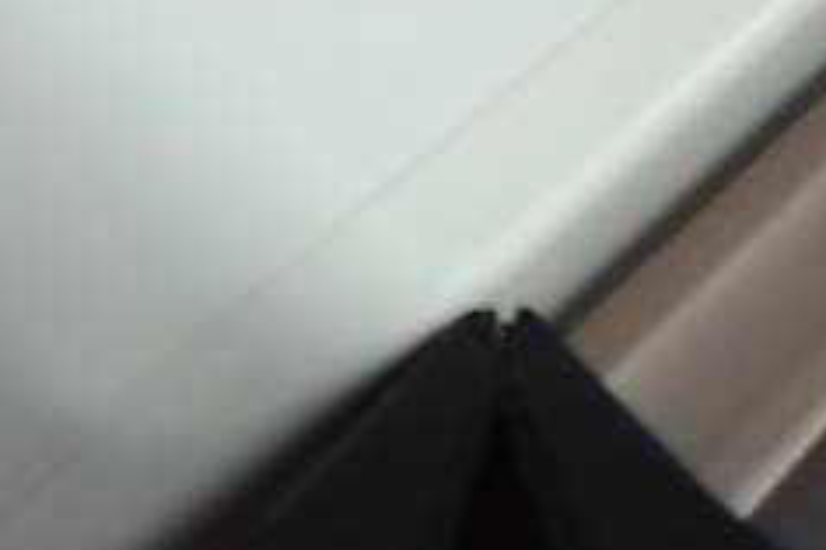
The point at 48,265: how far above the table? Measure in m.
0.000

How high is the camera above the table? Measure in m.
0.116

